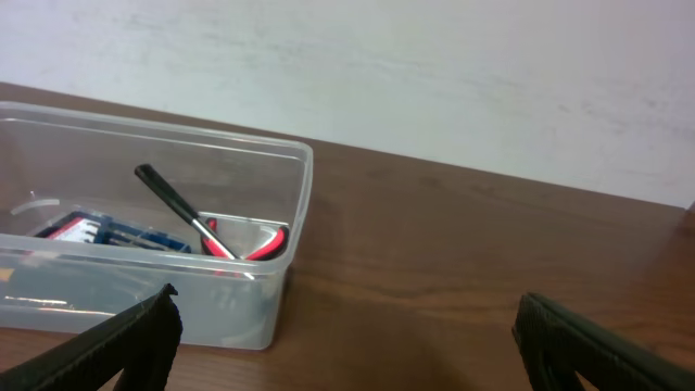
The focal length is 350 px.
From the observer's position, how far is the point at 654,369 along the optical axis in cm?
6.1

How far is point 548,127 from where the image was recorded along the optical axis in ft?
1.801

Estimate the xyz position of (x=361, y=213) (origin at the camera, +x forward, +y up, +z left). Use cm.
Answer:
(44.7, -2.5, -2.1)

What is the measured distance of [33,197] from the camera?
0.364 metres

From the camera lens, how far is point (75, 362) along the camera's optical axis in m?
0.060

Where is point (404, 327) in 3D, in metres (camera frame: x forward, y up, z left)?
(0.305, -0.116, -0.052)

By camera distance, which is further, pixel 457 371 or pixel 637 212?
pixel 637 212

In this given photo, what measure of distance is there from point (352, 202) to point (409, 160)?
0.605 feet

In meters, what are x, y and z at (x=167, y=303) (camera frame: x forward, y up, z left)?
(0.091, -0.028, 0.046)

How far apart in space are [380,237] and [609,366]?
0.348m

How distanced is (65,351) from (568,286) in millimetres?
446

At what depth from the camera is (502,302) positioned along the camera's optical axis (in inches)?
13.74

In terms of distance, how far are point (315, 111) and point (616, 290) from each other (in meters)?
0.459

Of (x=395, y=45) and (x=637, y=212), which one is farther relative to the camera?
(x=637, y=212)

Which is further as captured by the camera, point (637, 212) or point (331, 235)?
point (637, 212)

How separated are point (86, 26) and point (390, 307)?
63.2 cm

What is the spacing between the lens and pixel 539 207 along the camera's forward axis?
53.2 centimetres

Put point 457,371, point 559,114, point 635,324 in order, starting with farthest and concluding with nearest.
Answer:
1. point 559,114
2. point 635,324
3. point 457,371

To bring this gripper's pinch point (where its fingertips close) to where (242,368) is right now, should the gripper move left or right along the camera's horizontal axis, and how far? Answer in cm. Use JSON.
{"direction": "left", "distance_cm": 7.3}

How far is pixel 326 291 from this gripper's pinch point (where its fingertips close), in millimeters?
240

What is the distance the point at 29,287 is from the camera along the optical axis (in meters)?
0.240

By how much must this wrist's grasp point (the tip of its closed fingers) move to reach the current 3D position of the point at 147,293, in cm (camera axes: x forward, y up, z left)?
(13.8, -3.2, 13.1)

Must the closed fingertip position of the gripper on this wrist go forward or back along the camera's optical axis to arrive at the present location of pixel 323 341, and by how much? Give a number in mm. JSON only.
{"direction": "forward", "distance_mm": 187}

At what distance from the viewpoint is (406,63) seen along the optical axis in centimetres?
51.1

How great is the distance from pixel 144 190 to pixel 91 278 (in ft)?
0.528

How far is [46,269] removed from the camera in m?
0.217

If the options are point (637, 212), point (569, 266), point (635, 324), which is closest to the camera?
point (635, 324)
